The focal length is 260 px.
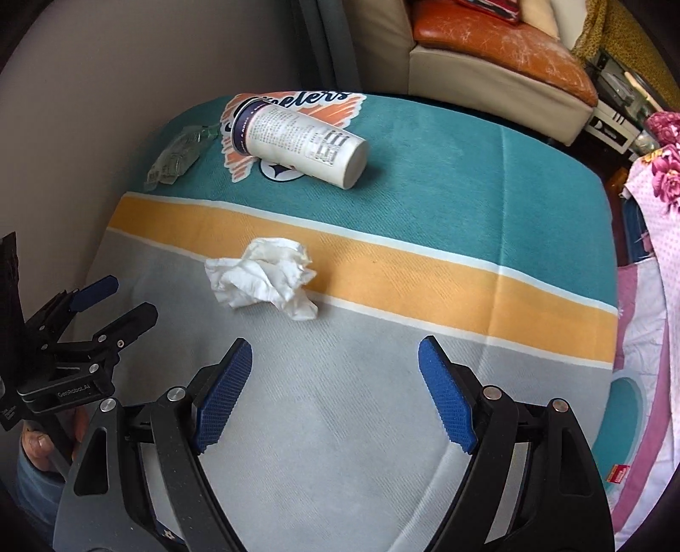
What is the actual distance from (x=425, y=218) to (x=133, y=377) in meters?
0.302

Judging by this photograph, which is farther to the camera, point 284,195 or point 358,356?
point 284,195

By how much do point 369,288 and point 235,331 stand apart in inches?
4.08

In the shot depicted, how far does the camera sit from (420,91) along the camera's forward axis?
66.6 centimetres

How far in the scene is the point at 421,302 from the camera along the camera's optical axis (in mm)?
168

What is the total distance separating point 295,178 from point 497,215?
173 millimetres

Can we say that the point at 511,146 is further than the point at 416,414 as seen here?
Yes

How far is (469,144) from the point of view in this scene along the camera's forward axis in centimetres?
19.7

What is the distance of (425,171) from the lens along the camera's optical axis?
196 millimetres

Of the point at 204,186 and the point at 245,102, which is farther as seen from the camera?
the point at 245,102

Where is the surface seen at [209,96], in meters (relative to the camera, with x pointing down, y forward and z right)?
(-0.377, 0.411, -0.268)

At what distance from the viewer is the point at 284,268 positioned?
16.1cm

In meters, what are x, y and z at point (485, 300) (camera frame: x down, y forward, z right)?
(0.019, 0.160, 0.104)

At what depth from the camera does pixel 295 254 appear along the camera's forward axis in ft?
0.518

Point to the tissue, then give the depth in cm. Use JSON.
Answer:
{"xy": [263, 276], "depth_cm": 15.4}

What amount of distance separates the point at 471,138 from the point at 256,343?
260 mm

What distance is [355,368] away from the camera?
0.535ft

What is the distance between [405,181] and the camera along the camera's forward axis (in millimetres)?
196
